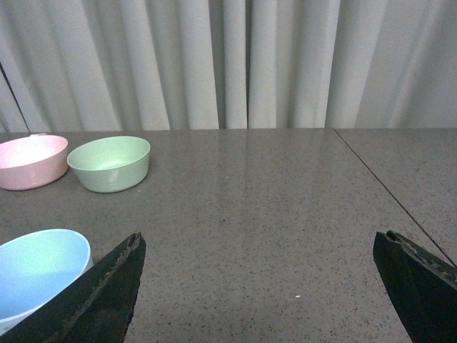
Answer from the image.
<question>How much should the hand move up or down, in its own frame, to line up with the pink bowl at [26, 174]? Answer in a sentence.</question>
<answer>It's 12.9 cm down in the gripper's frame.</answer>
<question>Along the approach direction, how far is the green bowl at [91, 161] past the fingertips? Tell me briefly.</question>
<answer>Roughly 32.7 cm.</answer>
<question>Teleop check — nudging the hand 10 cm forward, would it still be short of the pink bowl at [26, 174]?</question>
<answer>Yes</answer>
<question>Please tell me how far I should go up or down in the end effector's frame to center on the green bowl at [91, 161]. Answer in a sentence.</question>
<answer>You'd move 13.9 cm down.</answer>
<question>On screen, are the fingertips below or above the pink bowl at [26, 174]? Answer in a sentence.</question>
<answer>The fingertips appear below the pink bowl at [26, 174] in the photo.</answer>
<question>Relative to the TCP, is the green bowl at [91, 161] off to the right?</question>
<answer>No</answer>
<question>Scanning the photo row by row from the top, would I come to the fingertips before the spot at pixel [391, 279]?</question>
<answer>Yes.</answer>
